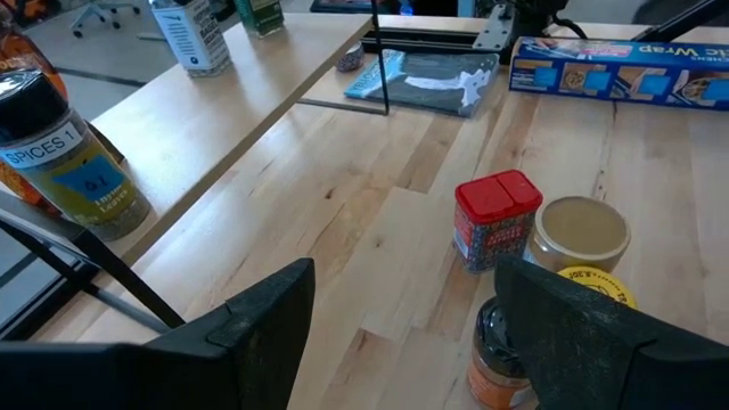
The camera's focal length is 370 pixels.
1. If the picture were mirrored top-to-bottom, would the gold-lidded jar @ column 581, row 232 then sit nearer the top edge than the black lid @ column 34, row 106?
yes
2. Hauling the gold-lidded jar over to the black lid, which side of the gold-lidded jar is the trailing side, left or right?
right
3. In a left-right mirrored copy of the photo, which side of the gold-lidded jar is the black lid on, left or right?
right
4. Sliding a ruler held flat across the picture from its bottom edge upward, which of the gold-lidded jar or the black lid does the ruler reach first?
the gold-lidded jar
